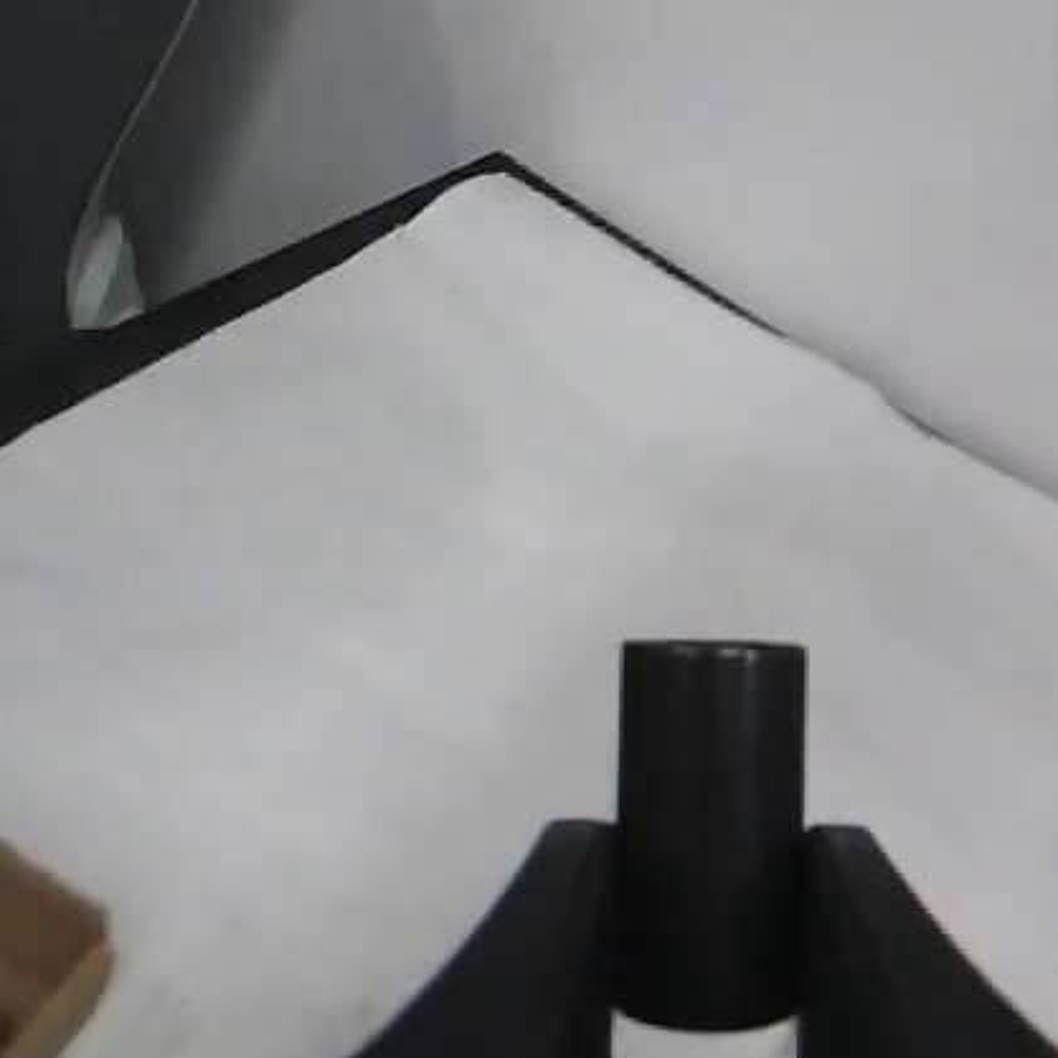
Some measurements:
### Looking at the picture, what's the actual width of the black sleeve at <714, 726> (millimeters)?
17 mm

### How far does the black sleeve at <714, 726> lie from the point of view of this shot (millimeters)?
109 mm

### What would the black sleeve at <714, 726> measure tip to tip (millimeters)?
33 mm

